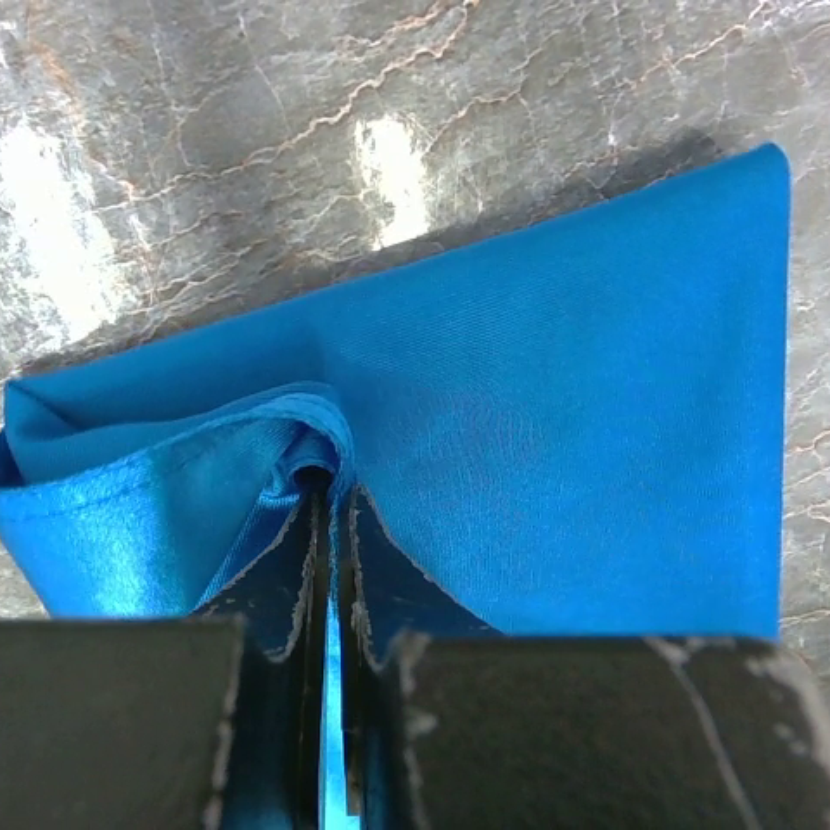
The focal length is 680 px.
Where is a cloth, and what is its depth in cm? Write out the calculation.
Position in the image: (550, 398)
Endpoints: (8, 385), (783, 390)
Size in pixels = √((783 − 8)² + (390 − 385)²) = 775 px
Real size ≈ 16.6 cm
Distance from the camera = focal length × real size / size in pixels = 680 × 16.6 / 775 = 14.6 cm
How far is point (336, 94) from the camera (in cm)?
11.8
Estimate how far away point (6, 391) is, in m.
0.130
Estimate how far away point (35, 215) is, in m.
0.120
